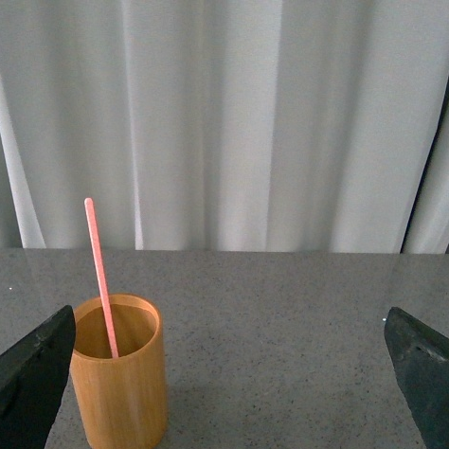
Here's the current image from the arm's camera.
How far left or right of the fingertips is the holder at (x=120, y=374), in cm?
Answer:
6.2 centimeters left
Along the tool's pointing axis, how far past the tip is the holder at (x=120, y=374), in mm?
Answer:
116 millimeters
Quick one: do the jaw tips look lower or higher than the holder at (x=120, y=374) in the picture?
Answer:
higher
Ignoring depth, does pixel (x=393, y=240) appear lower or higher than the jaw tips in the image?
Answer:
higher
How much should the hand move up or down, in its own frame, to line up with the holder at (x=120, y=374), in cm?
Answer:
16.6 centimeters down
